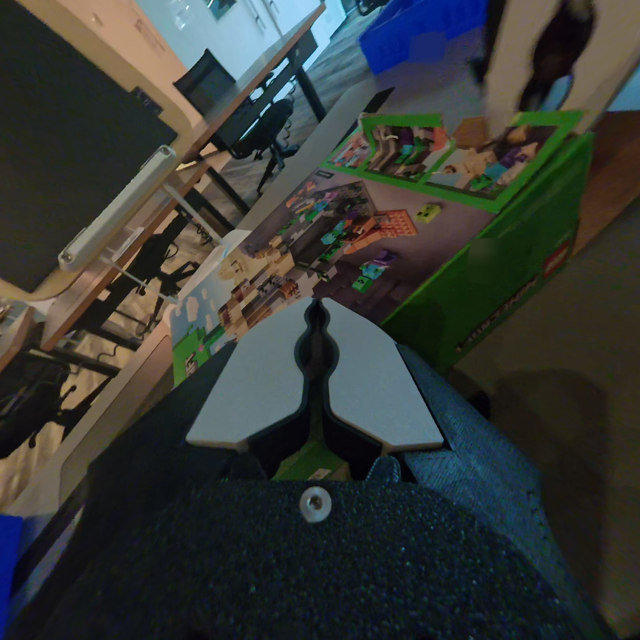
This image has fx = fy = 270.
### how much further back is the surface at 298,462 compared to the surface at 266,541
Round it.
11 centimeters

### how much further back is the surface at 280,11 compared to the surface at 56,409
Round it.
241 centimeters

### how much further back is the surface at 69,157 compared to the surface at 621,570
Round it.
23 centimeters

